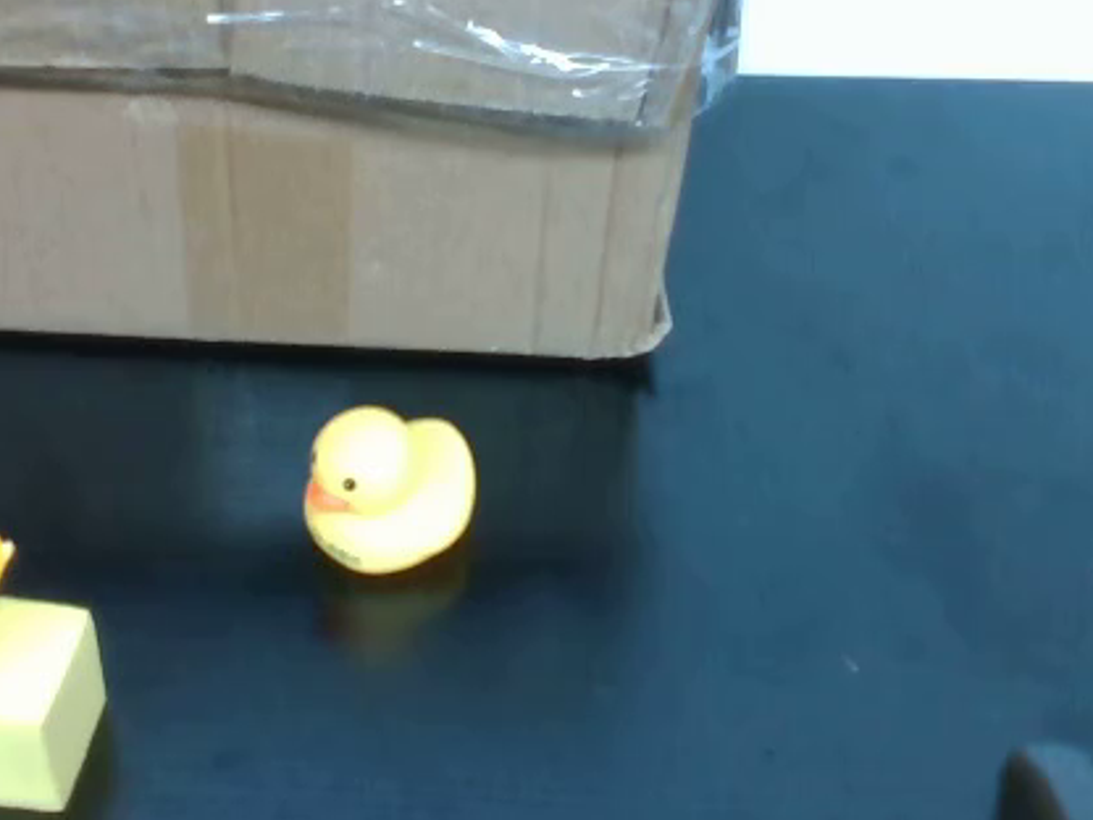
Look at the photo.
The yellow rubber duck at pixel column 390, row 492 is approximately 4.8cm in width.
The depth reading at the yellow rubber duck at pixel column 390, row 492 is 43.1cm.
